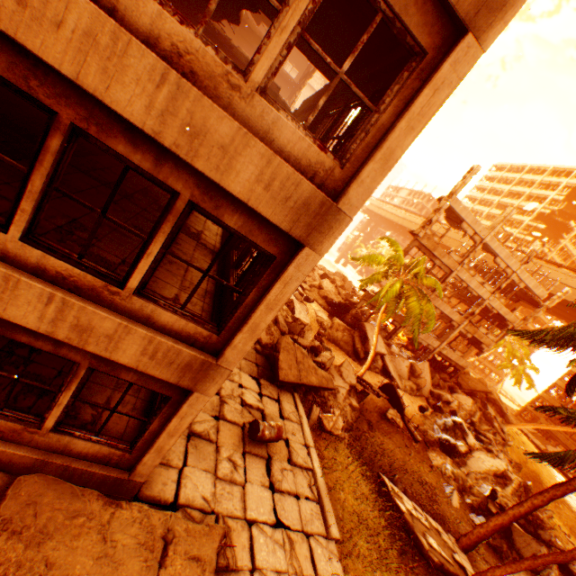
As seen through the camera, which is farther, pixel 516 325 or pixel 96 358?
pixel 516 325

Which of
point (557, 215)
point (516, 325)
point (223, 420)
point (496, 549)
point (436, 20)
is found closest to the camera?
point (436, 20)

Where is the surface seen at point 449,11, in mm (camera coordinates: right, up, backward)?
(1774, 3039, -3162)

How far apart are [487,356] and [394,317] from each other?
55485mm

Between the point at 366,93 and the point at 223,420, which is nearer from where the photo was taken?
the point at 366,93

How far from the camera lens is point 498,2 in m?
3.15

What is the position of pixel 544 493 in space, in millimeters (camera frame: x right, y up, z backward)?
(8564, -6878, -9633)

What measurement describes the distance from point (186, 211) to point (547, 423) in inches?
2295

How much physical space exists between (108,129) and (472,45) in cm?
420

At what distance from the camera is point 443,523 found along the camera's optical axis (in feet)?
40.5

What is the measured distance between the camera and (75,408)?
5.75 metres

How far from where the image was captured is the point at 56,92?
116 inches

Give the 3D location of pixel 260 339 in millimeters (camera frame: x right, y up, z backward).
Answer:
(-1266, -2386, -13281)

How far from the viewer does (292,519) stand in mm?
7234

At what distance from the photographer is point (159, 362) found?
4395mm

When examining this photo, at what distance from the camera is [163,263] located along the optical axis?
248 inches

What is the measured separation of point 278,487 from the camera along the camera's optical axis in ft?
25.1

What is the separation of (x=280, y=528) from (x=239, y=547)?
4.11ft

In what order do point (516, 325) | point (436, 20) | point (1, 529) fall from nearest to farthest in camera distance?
1. point (436, 20)
2. point (1, 529)
3. point (516, 325)

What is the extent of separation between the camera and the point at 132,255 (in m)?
5.77

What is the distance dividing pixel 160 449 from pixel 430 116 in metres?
6.66

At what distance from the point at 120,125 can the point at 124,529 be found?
5.92 metres

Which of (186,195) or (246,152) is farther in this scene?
(186,195)
